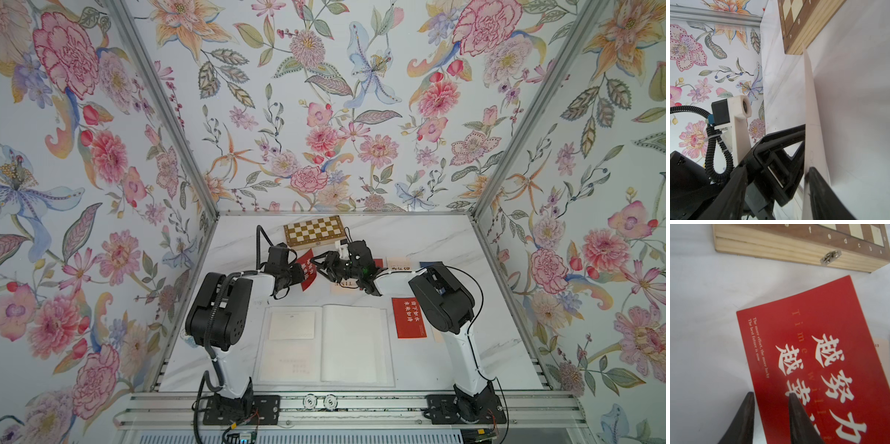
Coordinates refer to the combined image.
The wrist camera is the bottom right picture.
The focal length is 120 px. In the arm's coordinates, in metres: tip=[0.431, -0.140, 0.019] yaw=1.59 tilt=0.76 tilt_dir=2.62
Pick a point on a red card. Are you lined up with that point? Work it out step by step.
Red card: pixel (819, 347)
Where the gripper would land, going straight down: (775, 401)
Gap right in the image ~ 0.023 m
Gap up in the image ~ 0.038 m
Image right, in the arm's axes = (cos(yaw), sin(yaw)) = (cos(1.59), sin(1.59)) = (-0.019, 1.000)
Image up, in the arm's axes = (-sin(yaw), cos(yaw)) = (-1.000, -0.019)
Move = gap right * image right + gap up * image up = 0.023 * (-0.019, 1.000) + 0.038 * (-1.000, -0.019) = (-0.038, 0.022) m
Target = tip + move = (0.431, -0.140) + (-0.038, 0.022) = (0.393, -0.118) m
Distance to move = sqrt((-0.038)**2 + 0.022**2) = 0.044 m
Lined up (within 0.02 m)? 0.044 >= 0.02, so no
